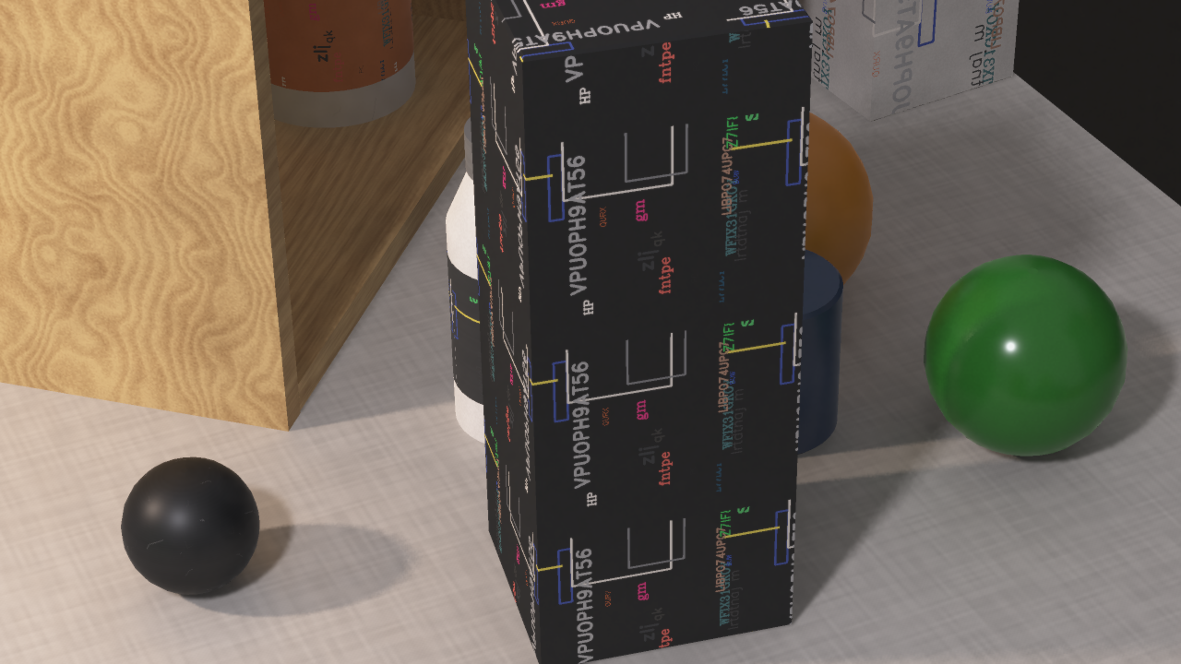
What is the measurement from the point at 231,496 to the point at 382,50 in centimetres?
25.9

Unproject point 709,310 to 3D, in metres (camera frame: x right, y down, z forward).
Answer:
(0.031, -0.006, 0.728)

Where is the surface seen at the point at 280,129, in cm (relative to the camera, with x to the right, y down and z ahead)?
(-11.3, -7.4, 101.5)

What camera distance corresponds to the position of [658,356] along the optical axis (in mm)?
732

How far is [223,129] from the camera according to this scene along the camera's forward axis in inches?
32.30

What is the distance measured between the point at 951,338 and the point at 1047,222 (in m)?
0.153

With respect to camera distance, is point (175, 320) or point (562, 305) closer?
point (562, 305)

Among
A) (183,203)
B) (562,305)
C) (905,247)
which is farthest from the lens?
(905,247)

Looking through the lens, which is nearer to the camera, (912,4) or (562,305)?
(562,305)

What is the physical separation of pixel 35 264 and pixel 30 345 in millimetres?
33

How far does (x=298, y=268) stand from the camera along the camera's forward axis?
0.938m

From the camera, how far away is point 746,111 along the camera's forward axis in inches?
27.44

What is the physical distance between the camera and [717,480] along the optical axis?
0.761m

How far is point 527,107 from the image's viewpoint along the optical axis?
0.680 metres

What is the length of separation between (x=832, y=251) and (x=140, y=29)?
23.3 cm

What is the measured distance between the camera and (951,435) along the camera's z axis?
2.862 feet

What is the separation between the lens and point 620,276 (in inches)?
28.14

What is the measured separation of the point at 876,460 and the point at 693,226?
17.6 cm

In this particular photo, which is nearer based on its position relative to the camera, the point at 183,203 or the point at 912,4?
the point at 183,203

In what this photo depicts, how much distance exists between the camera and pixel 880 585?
31.99 inches

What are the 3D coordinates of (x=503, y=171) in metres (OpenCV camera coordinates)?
(-0.023, -0.042, 0.719)

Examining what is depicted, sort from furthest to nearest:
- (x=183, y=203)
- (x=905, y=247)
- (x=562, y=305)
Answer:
(x=905, y=247) > (x=183, y=203) > (x=562, y=305)

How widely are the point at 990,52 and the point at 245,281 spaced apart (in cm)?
33.5
